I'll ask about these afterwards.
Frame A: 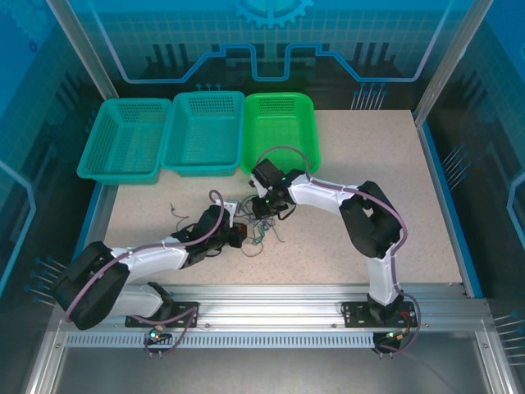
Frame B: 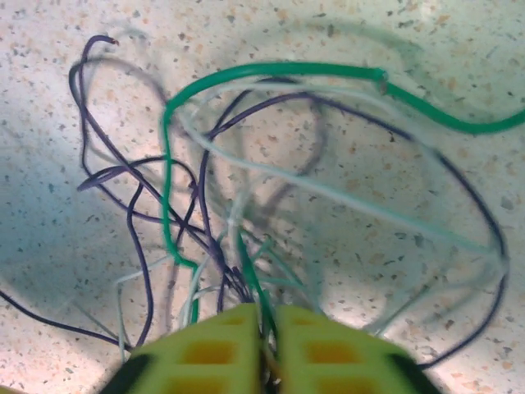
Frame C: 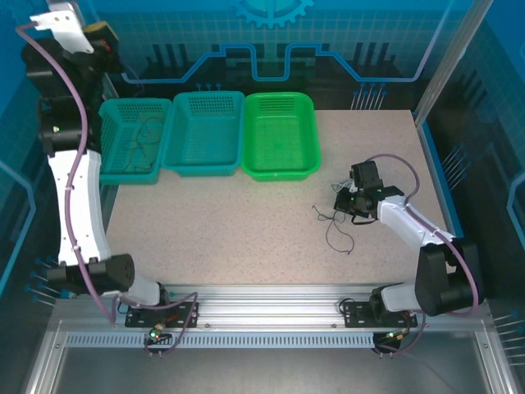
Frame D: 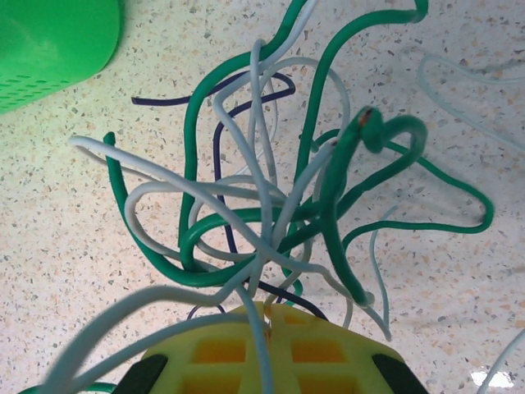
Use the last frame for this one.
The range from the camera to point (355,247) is 15.4 cm.
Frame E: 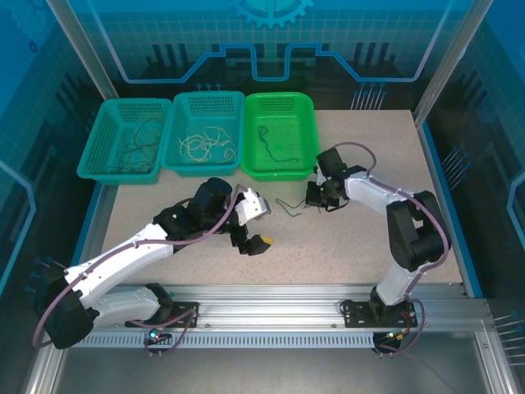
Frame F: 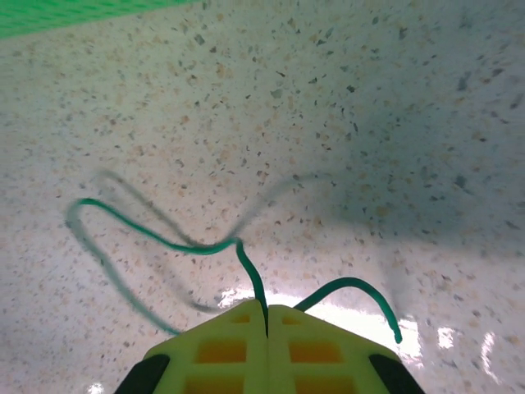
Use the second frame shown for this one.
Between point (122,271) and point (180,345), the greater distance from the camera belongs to point (122,271).
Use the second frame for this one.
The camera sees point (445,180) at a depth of 9.8 cm.
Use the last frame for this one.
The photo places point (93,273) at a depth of 17.6 cm.
